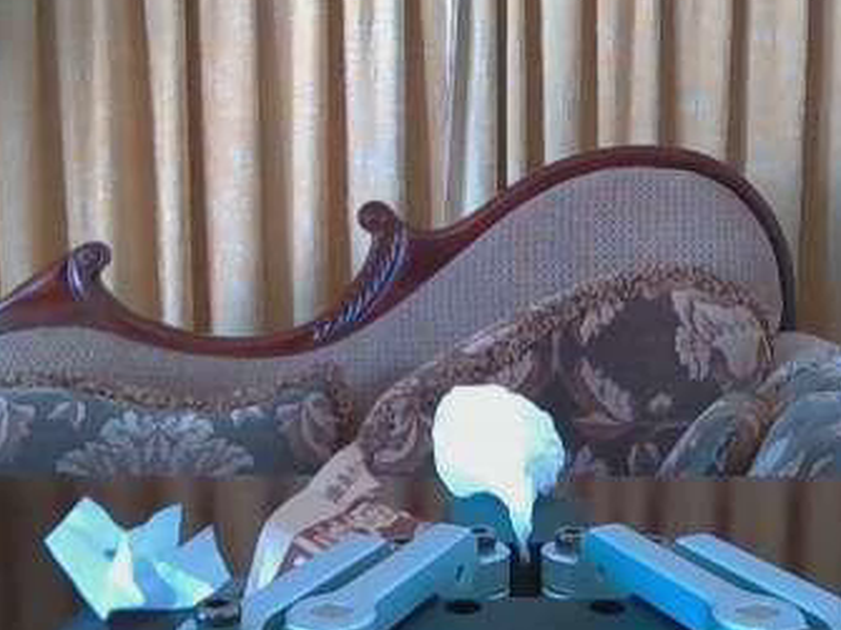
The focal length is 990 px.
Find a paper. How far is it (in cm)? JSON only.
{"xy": [136, 558], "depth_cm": 50.6}
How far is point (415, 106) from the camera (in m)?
2.40
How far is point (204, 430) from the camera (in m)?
1.68
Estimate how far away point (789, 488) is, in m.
0.73
